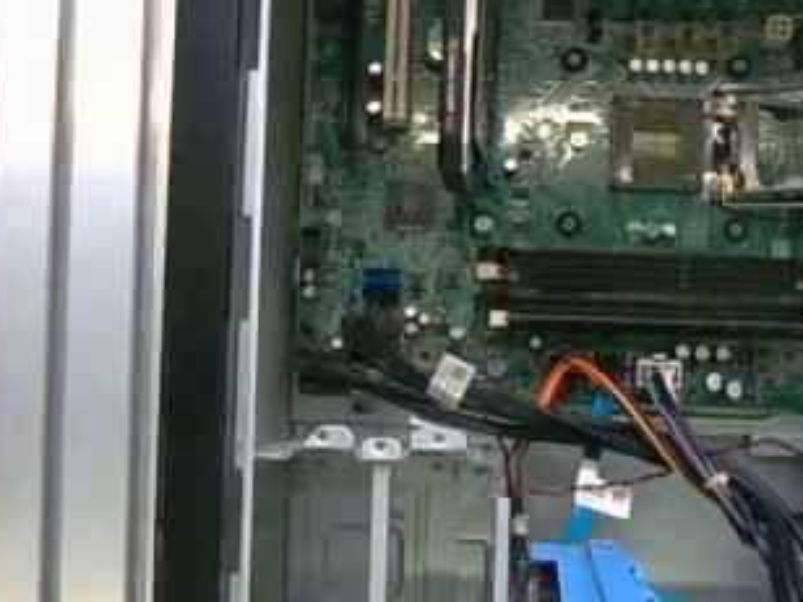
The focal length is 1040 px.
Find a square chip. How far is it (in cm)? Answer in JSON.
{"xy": [658, 136], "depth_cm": 46.5}
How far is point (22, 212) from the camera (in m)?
0.478
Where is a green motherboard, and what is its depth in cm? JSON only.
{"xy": [577, 92], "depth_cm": 46.6}
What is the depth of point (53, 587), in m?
0.474
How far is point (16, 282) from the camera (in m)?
0.478
